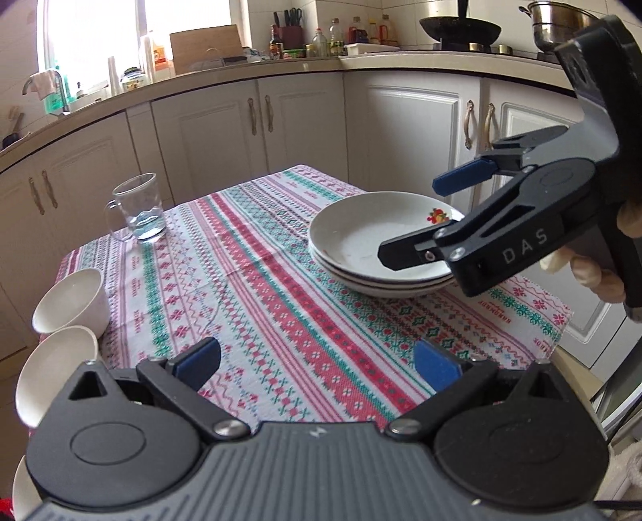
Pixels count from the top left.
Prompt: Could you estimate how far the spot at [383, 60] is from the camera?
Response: I'd say 78.6 cm.

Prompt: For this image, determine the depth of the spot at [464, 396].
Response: About 6.9 cm.

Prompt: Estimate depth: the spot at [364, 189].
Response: Around 126.0 cm.

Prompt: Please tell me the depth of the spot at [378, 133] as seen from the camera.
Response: About 103.8 cm.

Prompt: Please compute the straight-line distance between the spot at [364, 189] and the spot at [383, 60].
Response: About 58.0 cm apart.

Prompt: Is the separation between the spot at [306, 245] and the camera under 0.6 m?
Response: Yes.

